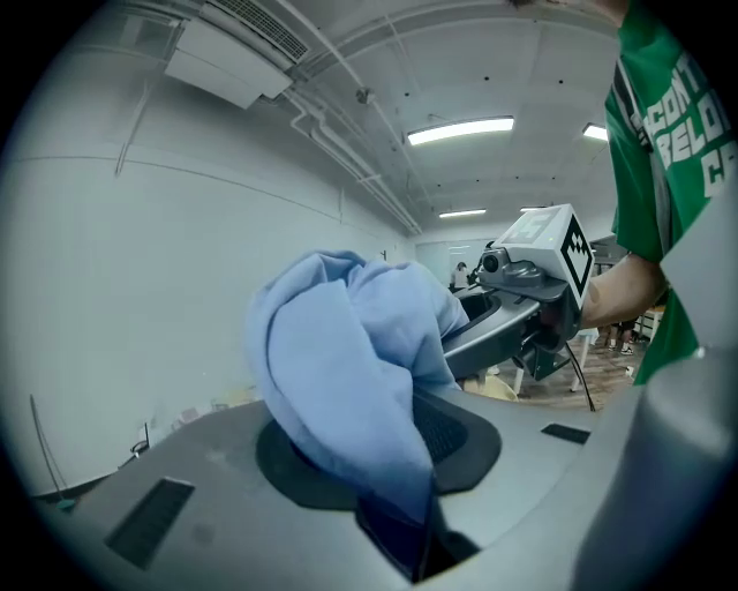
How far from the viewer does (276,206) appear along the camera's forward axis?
1.563m

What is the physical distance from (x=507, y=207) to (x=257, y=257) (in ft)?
19.823

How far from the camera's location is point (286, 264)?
5.644ft

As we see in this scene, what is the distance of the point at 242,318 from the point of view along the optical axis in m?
1.296

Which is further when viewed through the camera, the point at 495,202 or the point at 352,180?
the point at 495,202

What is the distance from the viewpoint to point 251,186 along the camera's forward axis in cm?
129.4

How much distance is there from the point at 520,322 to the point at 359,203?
3.443 m

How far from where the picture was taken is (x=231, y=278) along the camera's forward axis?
120.5 cm

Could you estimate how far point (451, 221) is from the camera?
4889mm

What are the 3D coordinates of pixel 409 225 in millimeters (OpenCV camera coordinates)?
(1051, -1968, 4676)

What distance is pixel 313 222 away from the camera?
2.052 meters

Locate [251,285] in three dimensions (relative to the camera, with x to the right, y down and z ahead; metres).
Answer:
(-1.080, -0.086, 1.381)

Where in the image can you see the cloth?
(346,369)

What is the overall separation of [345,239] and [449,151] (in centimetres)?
271.5

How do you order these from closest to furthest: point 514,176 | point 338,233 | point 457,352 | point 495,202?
point 457,352 → point 338,233 → point 514,176 → point 495,202

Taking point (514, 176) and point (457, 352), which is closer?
point (457, 352)

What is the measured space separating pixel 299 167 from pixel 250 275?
146.3 cm

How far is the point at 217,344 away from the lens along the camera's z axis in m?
1.080
